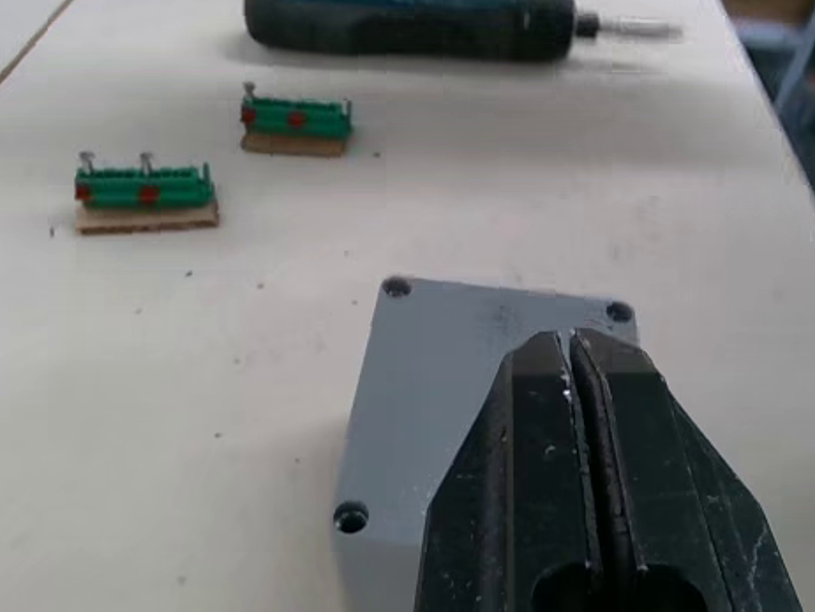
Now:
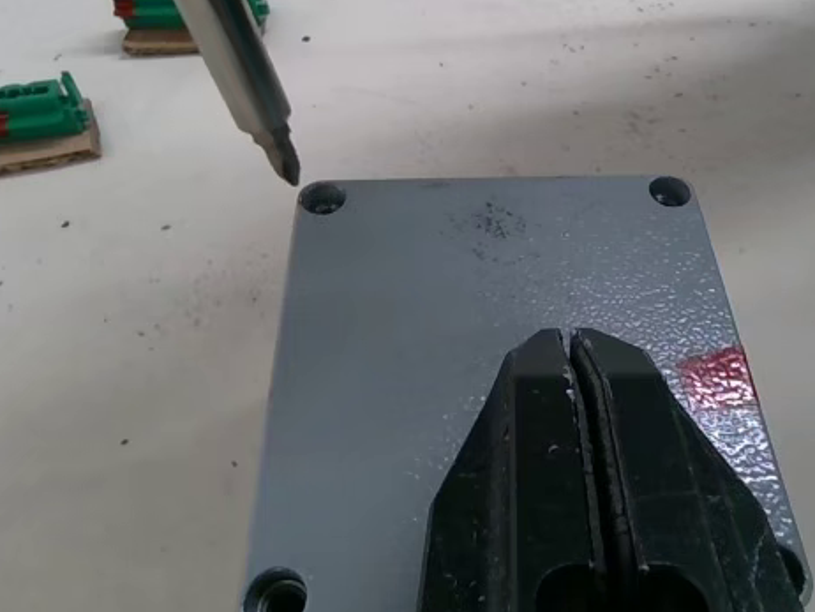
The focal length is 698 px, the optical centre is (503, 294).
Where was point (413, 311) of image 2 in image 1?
[441, 367]
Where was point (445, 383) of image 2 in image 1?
[455, 413]
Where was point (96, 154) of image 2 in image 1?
[214, 223]
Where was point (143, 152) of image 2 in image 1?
[249, 227]
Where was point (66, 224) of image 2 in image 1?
[189, 273]
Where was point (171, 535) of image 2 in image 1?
[245, 502]
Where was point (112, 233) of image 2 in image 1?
[221, 284]
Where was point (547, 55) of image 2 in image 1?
[559, 194]
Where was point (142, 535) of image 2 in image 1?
[225, 499]
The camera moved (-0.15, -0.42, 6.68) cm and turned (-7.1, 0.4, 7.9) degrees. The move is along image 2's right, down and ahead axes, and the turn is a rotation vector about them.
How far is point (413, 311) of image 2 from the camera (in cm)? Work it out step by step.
Match in image 1: (441, 367)
Lens distortion: small
Without the rotation = (441, 367) rotated by (7.1, -0.4, -7.9) degrees = (441, 289)
Disparity in x = 441 - 413 = 28 px
Pixels from centre = 441 - 503 = -62 px
Depth = (focal length · move right - pixels from centre · move ahead) / disparity = (698 · (-0.15) - (-62) · 6.68) / 28 = (-104.7 - (-414.16)) / 28 = 309.46 / 28 = 11.1 cm
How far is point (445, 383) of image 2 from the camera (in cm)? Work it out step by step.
Match in image 1: (455, 413)
Lens distortion: small
Without the rotation = (455, 413) rotated by (7.1, -0.4, -7.9) degrees = (461, 331)
Disparity in y = 331 - 383 = -52 px
Pixels from centre = 331 - 294 = 37 px
Depth = (focal length · move down - pixels from centre · move ahead) / disparity = (698 · (-0.42) - 37 · 6.68) / (-52) = (-293.16 - 247.16) / (-52) = -540.32 / (-52) = 10.4 cm
